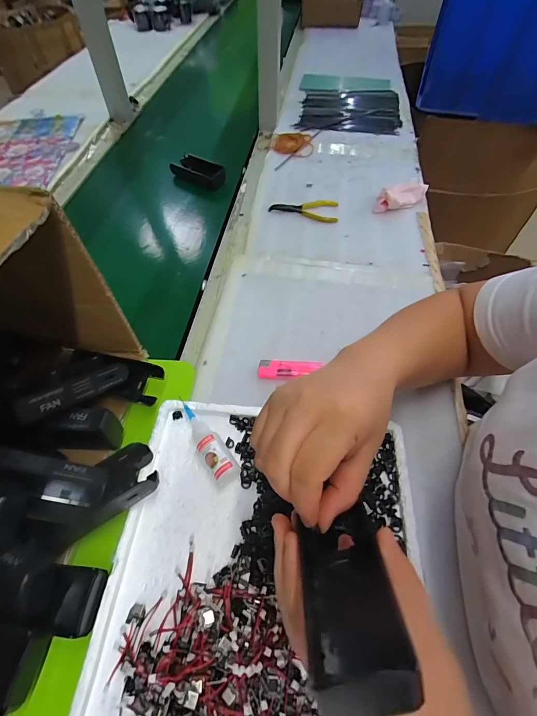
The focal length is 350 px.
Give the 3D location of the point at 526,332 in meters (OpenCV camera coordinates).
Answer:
(0.212, -0.021, 0.284)

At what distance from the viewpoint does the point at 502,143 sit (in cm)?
97.3

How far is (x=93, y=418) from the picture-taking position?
1.066 ft

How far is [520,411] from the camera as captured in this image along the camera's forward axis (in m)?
0.237

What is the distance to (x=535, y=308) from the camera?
0.278 metres

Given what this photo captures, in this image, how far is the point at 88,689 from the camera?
0.801ft

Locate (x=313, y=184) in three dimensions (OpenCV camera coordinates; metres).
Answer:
(0.083, -0.320, 0.639)

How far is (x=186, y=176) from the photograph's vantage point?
2.130 ft

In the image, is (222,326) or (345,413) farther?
(222,326)

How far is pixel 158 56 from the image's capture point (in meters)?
1.154

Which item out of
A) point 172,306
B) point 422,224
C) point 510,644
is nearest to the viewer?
point 510,644

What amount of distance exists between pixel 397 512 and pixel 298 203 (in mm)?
511

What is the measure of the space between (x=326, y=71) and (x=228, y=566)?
144.1 centimetres

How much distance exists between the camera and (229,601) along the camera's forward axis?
0.890 ft

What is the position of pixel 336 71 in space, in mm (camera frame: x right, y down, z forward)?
(231, -971, 1172)

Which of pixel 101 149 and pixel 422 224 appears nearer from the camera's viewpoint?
pixel 422 224

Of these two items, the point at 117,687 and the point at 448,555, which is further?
the point at 448,555

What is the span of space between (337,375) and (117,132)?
0.811 meters

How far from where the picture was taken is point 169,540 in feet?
0.981

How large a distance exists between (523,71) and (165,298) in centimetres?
141.8

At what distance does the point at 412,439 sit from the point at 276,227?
1.278 ft

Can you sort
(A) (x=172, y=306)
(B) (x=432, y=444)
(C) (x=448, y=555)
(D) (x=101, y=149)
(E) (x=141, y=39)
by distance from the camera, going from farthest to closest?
1. (A) (x=172, y=306)
2. (E) (x=141, y=39)
3. (D) (x=101, y=149)
4. (B) (x=432, y=444)
5. (C) (x=448, y=555)

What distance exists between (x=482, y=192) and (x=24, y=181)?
1.231 meters
